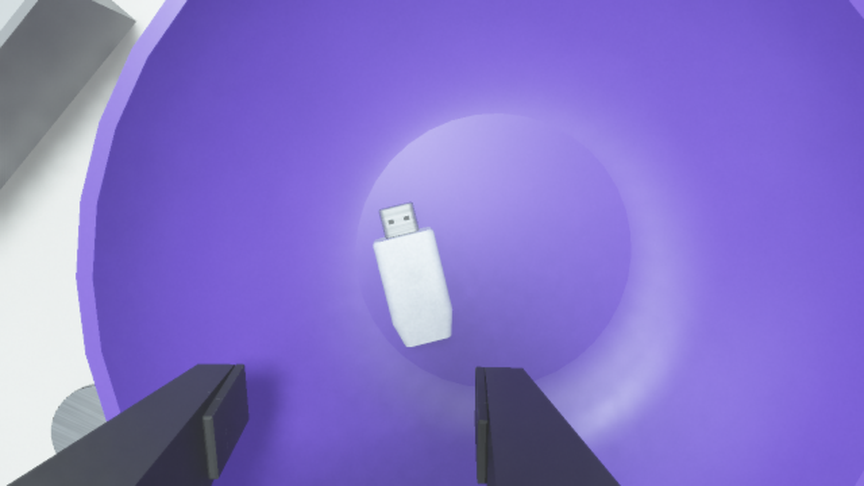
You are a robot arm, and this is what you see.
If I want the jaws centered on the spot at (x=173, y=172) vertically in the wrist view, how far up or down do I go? 1.5 inches up.
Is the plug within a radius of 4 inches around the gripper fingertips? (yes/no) Yes.
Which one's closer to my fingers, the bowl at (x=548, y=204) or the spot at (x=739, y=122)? The bowl.
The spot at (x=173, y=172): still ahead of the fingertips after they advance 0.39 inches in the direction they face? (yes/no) Yes.
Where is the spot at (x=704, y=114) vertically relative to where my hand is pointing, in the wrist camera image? 1.8 inches up.
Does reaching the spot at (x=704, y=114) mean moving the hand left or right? Right.
